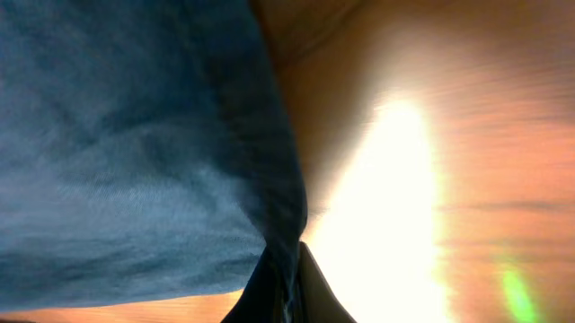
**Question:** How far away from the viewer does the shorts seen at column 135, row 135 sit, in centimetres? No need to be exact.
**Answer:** Approximately 8 centimetres

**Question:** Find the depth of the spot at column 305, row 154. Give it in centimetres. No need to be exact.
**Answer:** Approximately 8 centimetres

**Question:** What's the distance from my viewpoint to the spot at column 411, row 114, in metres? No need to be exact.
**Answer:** Approximately 0.07 metres

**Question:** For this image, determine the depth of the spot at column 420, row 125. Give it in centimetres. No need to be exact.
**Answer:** Approximately 7 centimetres

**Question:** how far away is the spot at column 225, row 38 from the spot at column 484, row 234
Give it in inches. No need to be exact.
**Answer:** Approximately 4 inches

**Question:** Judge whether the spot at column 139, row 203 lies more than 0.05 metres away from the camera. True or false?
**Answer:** True

